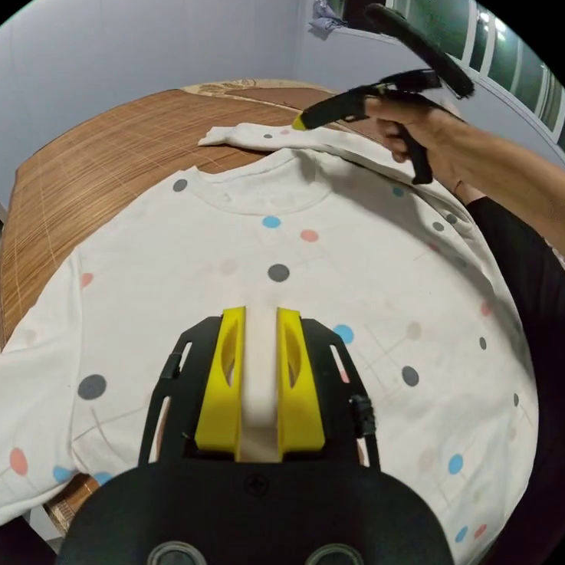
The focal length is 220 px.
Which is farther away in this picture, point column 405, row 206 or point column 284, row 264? point column 405, row 206
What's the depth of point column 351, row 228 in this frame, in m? 0.277
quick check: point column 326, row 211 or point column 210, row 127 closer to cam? point column 326, row 211
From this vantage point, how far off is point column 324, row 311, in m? 0.199
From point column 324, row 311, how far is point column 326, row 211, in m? 0.154
